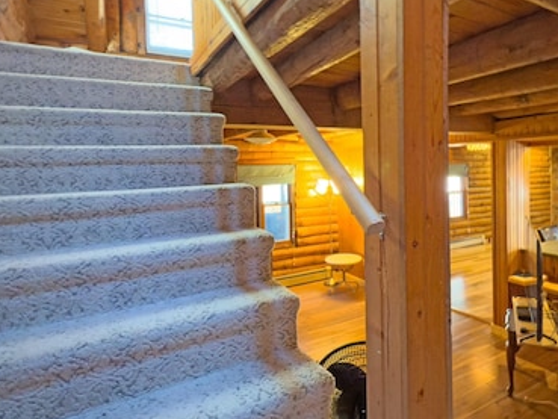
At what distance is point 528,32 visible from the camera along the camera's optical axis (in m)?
1.46

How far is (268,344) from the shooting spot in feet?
4.55

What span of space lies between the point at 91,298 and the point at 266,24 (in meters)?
1.25

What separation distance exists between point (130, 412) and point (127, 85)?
1590mm

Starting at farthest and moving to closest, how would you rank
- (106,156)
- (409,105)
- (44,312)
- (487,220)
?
1. (487,220)
2. (106,156)
3. (44,312)
4. (409,105)

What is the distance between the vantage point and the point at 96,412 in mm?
1205

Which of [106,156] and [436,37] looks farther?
[106,156]

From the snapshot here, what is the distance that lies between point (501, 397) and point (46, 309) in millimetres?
3636

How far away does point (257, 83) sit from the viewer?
2.76 meters

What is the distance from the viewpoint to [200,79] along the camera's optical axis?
2.72 metres

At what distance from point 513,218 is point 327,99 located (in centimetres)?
290

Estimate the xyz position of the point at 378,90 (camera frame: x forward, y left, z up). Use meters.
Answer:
(0.83, -0.25, 0.30)

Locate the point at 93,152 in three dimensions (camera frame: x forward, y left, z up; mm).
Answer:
(1734, 751, 261)

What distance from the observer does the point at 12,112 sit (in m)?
1.78

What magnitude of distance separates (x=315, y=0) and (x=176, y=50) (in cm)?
447

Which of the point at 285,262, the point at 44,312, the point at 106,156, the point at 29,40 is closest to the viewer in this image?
the point at 44,312

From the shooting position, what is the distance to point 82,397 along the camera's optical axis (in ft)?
3.97

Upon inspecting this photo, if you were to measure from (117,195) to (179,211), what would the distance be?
0.77 ft

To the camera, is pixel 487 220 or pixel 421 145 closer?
pixel 421 145

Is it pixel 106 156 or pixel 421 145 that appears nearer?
pixel 421 145

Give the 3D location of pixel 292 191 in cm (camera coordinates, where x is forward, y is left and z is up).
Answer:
(718, -37, 39)

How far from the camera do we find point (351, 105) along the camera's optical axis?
9.48ft

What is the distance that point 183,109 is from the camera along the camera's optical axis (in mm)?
2256
